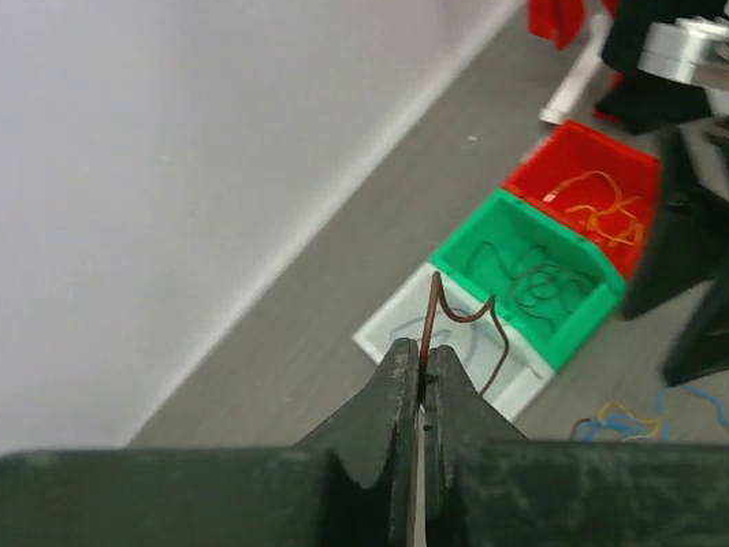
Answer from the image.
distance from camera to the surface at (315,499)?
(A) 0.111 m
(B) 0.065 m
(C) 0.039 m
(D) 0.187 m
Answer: C
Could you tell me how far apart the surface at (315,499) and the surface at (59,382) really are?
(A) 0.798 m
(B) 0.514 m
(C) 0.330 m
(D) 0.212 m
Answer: A
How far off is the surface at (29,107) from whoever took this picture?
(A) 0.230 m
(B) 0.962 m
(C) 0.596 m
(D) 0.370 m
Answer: C
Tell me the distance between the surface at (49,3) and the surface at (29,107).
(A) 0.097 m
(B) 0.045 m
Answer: A
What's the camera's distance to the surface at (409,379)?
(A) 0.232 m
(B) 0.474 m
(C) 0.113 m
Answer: C
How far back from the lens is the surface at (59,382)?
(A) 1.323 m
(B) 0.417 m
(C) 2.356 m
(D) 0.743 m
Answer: D
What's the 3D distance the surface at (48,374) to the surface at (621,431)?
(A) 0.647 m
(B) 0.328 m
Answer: A
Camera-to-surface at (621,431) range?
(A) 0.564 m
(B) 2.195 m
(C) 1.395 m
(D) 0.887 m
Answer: A
